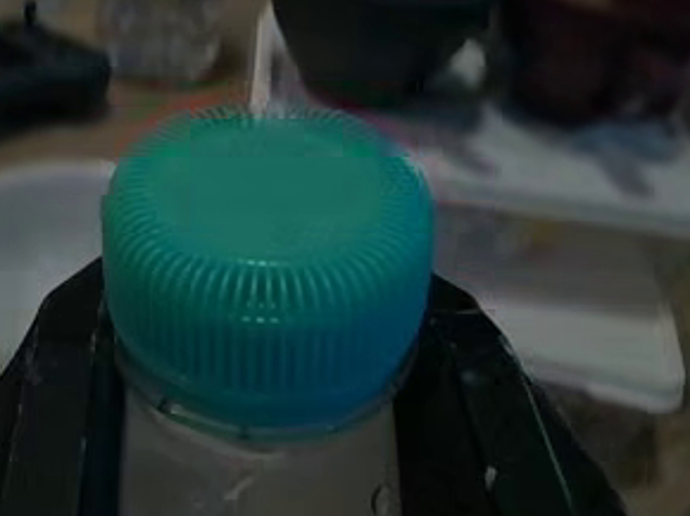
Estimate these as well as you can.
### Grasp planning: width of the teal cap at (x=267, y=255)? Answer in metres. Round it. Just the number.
0.03

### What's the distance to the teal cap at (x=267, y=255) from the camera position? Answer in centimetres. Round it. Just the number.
7

